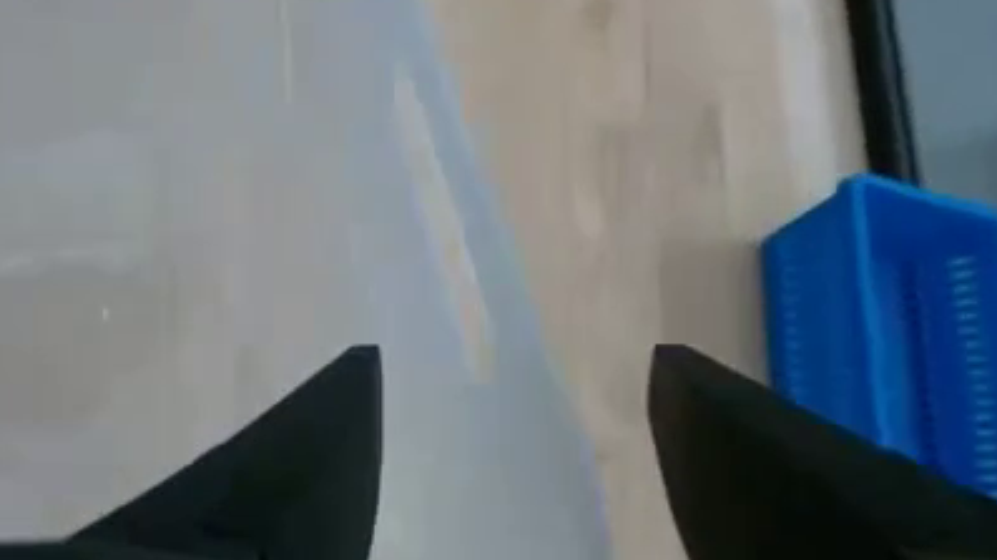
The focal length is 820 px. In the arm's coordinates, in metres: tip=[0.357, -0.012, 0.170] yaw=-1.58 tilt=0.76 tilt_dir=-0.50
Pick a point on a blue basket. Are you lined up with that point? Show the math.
Blue basket: at (867, 367)
Where the gripper would land if lowered straight down: (240, 439)
Gap right in the image ~ 0.236 m
Gap up in the image ~ 0.031 m
Image right, in the arm's axes = (cos(yaw), sin(yaw)) = (cos(-1.58), sin(-1.58)) = (-0.009, -1.000)
Image up, in the arm's axes = (-sin(yaw), cos(yaw)) = (1.000, -0.009)
Move = gap right * image right + gap up * image up = 0.236 * (-0.009, -1.000) + 0.031 * (1.000, -0.009) = (0.029, -0.236) m
Target = tip + move = (0.357, -0.012) + (0.029, -0.236) = (0.386, -0.248) m
Length of the move = sqrt(0.029**2 + (-0.236)**2) = 0.238 m
Lined up (within 0.02 m)? 0.238 >= 0.02, so no
